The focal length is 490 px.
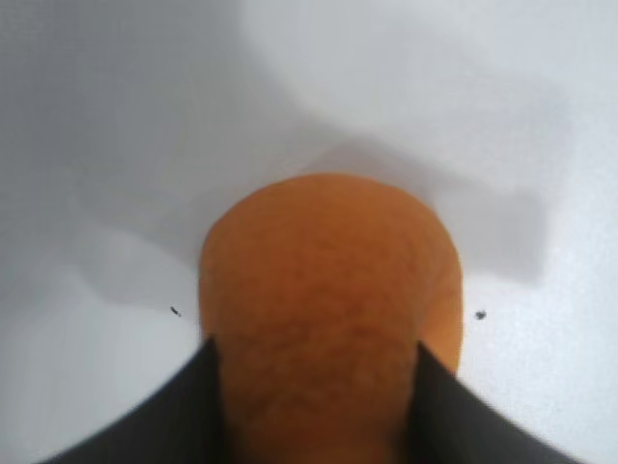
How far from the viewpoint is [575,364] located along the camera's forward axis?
14.1cm

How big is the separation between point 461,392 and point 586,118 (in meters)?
0.074

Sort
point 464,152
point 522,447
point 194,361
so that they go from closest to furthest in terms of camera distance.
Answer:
point 522,447 < point 194,361 < point 464,152

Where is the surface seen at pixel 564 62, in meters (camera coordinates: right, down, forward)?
(0.059, -0.037, 0.117)

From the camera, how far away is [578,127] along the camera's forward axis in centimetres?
12.1

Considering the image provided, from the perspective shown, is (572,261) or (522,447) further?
(572,261)

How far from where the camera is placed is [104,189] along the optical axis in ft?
0.460

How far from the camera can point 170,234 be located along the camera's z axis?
14.1 cm

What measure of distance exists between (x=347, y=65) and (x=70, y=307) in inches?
4.37

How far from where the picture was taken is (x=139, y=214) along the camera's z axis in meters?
0.141

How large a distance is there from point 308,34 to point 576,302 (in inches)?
3.93

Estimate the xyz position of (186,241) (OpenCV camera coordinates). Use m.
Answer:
(-0.036, 0.006, 0.141)

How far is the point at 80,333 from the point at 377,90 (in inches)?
4.61

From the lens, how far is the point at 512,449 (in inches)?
2.79

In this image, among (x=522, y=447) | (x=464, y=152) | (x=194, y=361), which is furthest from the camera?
(x=464, y=152)

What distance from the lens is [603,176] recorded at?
12.4cm

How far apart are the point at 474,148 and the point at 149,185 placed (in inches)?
3.44

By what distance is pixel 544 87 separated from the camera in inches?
4.68

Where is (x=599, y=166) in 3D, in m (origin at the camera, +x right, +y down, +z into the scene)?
(0.071, -0.013, 0.124)

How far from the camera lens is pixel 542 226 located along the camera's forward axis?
0.130 meters

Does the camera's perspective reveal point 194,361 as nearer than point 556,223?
Yes

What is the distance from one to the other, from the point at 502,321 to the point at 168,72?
0.112 m
